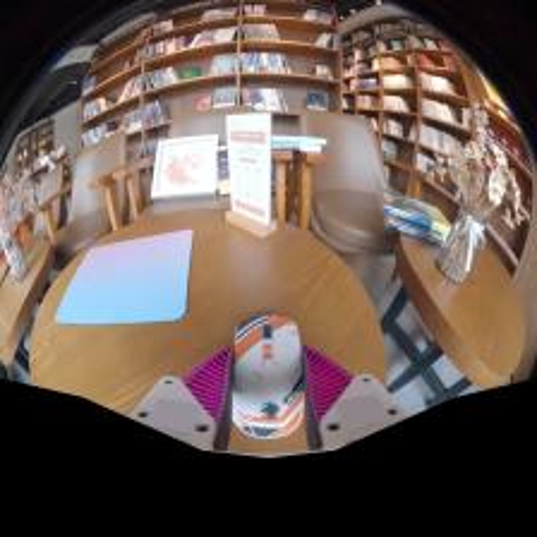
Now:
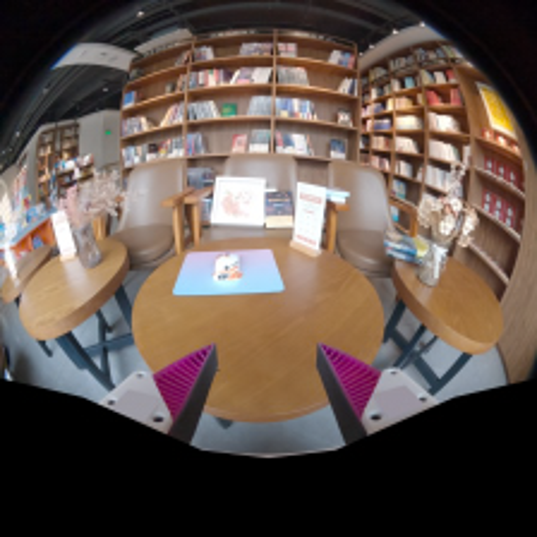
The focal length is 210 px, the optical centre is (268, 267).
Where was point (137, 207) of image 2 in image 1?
[84, 193]
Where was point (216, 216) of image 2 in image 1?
[159, 188]
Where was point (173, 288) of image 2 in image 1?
[57, 312]
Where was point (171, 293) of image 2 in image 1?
[54, 319]
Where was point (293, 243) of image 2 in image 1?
[231, 215]
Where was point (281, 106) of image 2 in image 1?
[248, 62]
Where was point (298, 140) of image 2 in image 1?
[269, 94]
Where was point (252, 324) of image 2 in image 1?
[122, 392]
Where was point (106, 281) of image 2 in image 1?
[24, 302]
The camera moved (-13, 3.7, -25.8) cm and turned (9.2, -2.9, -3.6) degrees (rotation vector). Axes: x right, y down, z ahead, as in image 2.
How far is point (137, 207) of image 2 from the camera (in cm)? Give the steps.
Match in image 1: (84, 193)
Lens distortion: too large to triangulate
Depth ~ 111.8 cm
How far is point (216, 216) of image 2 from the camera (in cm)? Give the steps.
Match in image 1: (159, 188)
Lens distortion: too large to triangulate
Depth ~ 110.2 cm
